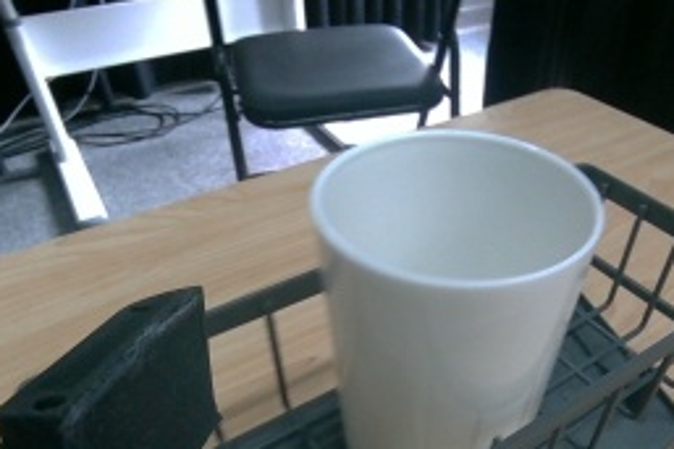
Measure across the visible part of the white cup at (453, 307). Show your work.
True size ~ 6.4 cm
Opposite edges: (330, 327), (581, 288)
Apparent size = sqrt((581 - 330)**2 + (327 - 288)**2) = 254 px
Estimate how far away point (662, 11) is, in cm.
129.2
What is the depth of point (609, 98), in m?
1.482
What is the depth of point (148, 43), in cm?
157.2
